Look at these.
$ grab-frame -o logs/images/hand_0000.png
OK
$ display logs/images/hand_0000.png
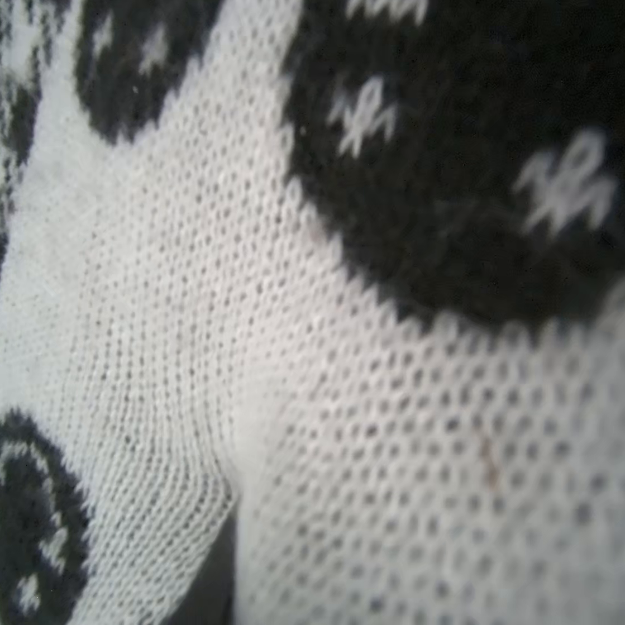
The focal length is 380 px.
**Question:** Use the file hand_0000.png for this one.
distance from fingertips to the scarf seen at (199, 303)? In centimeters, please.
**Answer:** 5.7 cm

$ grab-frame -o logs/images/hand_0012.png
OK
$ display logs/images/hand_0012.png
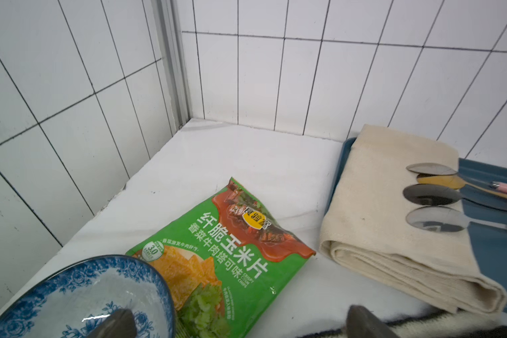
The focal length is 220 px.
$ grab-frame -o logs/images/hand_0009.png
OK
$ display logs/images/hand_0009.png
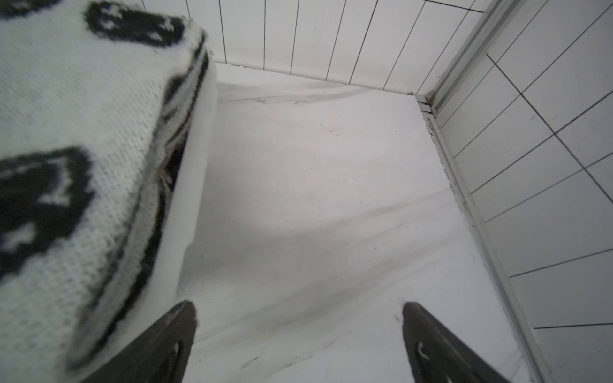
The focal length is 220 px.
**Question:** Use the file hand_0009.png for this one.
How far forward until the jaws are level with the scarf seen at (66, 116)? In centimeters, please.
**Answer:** 5.0 cm

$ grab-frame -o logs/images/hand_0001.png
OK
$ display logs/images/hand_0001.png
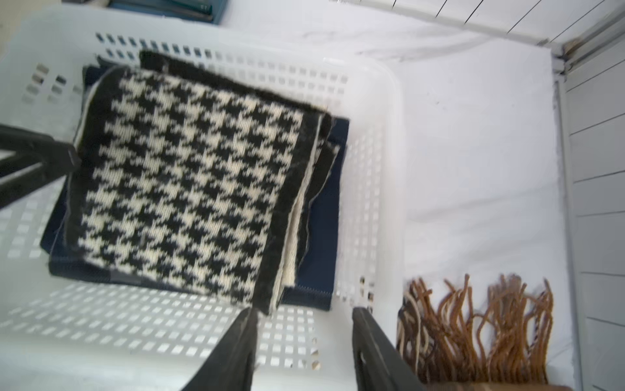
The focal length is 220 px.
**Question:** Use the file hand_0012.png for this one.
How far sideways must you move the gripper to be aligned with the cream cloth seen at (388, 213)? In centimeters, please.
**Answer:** 17.6 cm to the right

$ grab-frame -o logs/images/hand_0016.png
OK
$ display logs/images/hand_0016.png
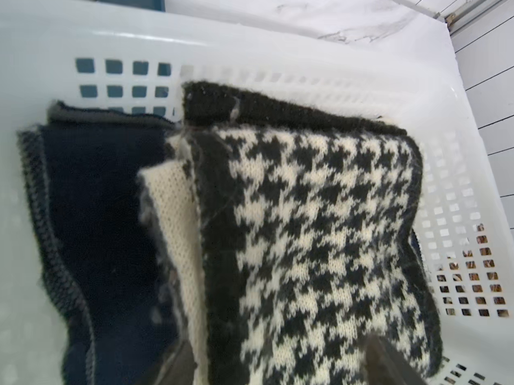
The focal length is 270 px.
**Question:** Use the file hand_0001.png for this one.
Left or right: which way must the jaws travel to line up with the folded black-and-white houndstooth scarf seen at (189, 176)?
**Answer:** left

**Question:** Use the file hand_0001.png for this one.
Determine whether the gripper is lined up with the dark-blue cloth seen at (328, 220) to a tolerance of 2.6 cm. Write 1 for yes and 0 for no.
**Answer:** 0

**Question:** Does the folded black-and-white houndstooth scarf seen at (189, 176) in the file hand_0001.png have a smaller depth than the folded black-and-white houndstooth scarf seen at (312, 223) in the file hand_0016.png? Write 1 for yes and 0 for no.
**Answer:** 0

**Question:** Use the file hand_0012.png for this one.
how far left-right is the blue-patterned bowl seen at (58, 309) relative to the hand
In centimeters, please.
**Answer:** 13.5 cm to the left

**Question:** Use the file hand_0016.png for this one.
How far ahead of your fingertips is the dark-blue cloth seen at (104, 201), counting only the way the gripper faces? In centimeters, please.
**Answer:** 5.9 cm

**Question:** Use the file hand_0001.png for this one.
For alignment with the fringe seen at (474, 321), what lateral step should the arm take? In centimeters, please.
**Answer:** 20.1 cm to the right

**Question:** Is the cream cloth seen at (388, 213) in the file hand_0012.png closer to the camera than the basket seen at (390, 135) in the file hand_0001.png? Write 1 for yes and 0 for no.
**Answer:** 0

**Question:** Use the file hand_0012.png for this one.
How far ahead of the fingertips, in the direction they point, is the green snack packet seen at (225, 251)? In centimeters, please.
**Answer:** 11.3 cm

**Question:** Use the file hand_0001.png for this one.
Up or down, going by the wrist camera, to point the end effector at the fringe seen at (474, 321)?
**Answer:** down

